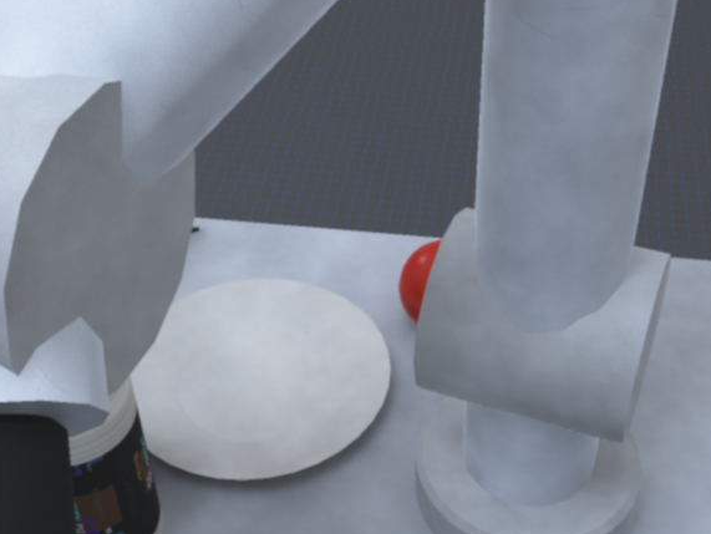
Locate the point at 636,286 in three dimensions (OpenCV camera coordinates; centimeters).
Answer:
(13.6, 1.0, 55.1)

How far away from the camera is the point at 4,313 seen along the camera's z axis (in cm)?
29.4

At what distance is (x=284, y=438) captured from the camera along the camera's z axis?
0.73 meters

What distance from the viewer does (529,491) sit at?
63.8 cm

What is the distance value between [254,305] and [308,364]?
0.07m

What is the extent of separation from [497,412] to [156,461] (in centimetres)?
23.6

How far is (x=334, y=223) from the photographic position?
7.465 ft

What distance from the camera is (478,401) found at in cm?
59.2

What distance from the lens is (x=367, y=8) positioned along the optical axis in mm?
2909

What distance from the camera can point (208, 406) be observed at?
2.463ft

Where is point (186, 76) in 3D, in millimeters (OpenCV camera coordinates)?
(-48, -54, 328)

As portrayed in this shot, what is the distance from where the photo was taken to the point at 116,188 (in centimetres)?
33.1

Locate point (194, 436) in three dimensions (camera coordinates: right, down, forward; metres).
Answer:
(-0.101, 0.107, 0.727)

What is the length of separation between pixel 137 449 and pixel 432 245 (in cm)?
25.9

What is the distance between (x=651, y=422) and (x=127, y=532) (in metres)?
0.33

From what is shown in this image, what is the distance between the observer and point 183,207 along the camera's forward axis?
37.4 cm
